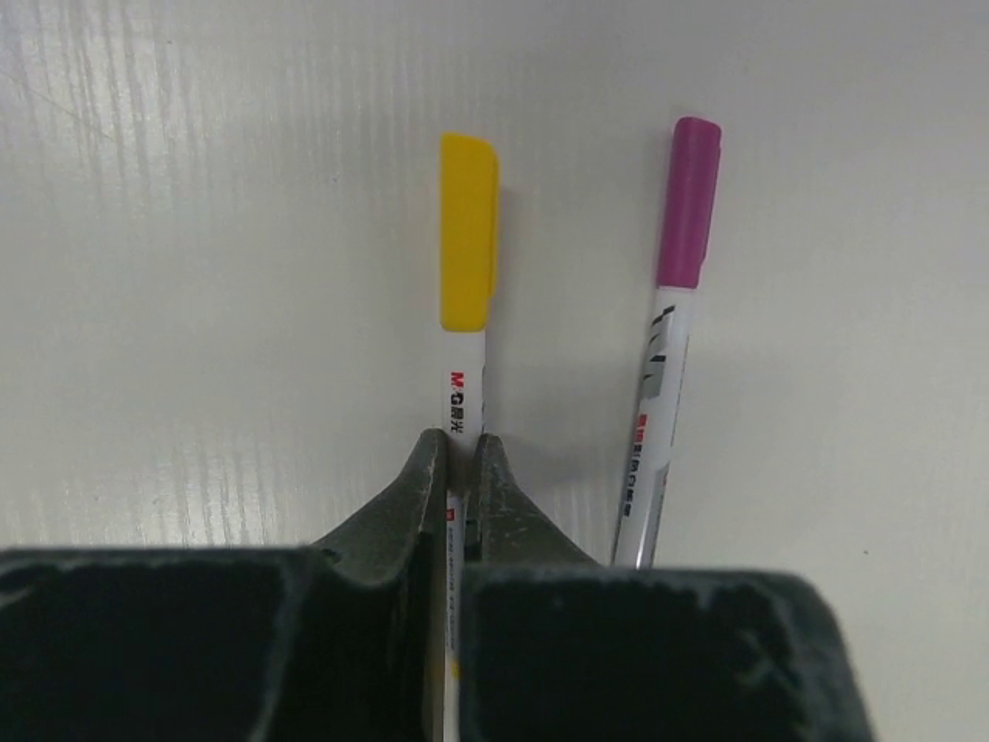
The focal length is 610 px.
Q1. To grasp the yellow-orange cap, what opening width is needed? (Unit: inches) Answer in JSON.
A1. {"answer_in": 0.5}

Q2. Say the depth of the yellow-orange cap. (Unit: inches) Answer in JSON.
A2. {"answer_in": 4.9}

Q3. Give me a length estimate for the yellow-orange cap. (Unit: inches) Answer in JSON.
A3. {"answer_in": 1.6}

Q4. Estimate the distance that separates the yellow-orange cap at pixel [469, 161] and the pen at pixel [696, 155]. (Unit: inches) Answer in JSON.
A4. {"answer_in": 2.4}

